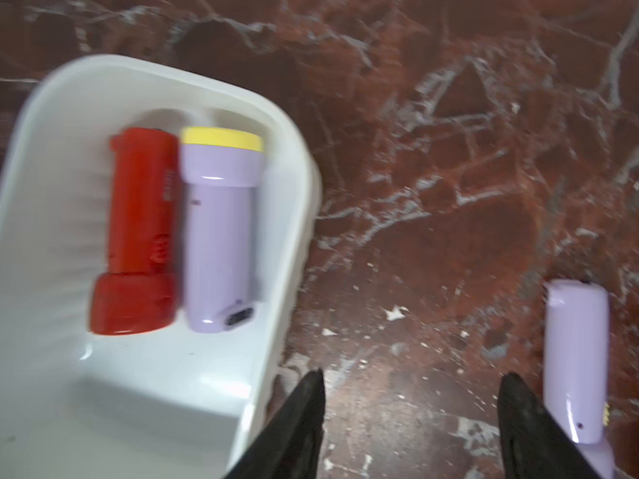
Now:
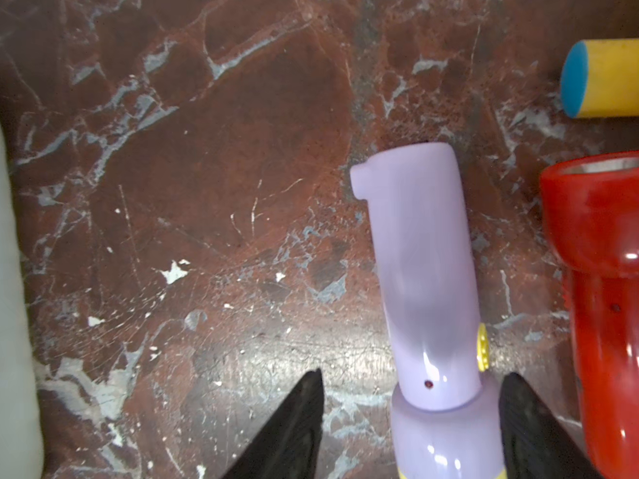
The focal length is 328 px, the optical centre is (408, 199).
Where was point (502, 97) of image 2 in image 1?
[624, 262]
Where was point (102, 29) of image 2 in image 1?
[398, 157]
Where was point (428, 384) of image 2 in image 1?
[580, 425]
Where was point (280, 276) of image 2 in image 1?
[464, 334]
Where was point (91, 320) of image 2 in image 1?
[325, 331]
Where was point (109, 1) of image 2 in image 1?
[408, 144]
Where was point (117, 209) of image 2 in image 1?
[369, 263]
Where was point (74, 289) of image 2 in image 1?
[321, 307]
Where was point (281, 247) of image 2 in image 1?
[470, 315]
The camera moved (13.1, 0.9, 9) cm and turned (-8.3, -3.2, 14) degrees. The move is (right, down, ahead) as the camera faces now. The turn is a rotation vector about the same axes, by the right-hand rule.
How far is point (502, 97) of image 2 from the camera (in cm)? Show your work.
In image 1: (624, 262)
Lens distortion: small
With the camera's turn undone = (624, 262) rotated by (8.3, 3.2, -14) degrees = (653, 158)
Shift in x = 653 - 502 = 151 px
Pixels from centre = 653 - 408 = 245 px
Depth = (focal length · move right - pixels from centre · move ahead) / shift = (328 · 13.1 - 245 · 9) / 151 = (4296.8 - 2205) / 151 = 2091.8 / 151 = 13.9 cm
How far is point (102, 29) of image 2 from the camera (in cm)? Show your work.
In image 1: (398, 157)
Lens distortion: small, but non-square pixels can throw off triangulation
Depth by eye ≈ 14.6 cm
